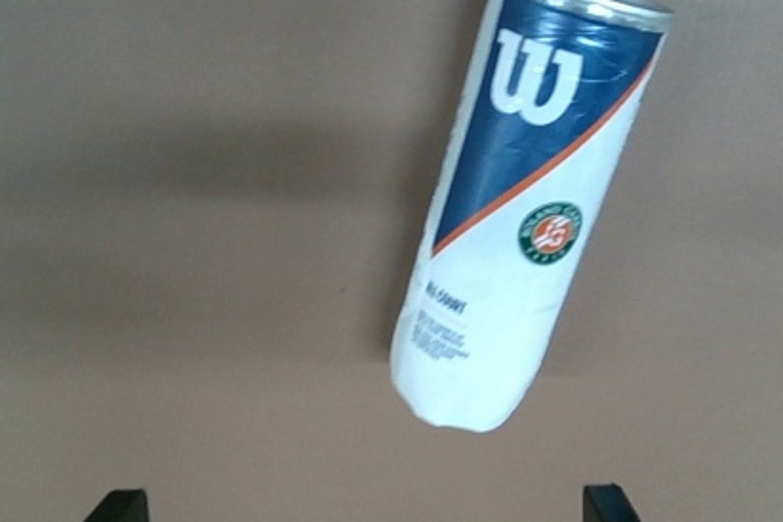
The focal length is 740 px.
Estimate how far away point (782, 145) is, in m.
0.361
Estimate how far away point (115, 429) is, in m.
0.443
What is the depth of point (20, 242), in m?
0.388
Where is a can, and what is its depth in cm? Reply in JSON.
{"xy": [566, 44], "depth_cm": 27.8}
